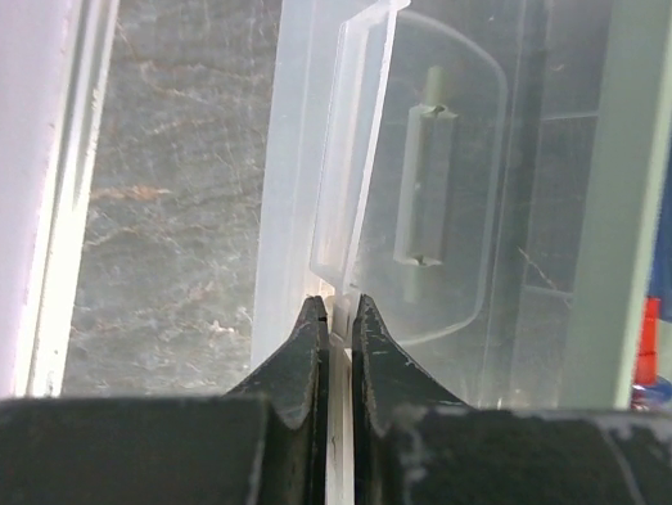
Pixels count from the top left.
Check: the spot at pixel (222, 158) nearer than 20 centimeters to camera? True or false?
false
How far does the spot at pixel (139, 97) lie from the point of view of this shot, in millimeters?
403 millimeters
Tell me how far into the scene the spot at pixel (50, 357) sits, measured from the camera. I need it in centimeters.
43.1 centimeters
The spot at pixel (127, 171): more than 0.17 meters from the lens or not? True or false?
true
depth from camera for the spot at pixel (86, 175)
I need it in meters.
0.415 meters
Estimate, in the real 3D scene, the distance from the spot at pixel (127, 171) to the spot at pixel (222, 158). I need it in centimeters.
8.0 centimeters
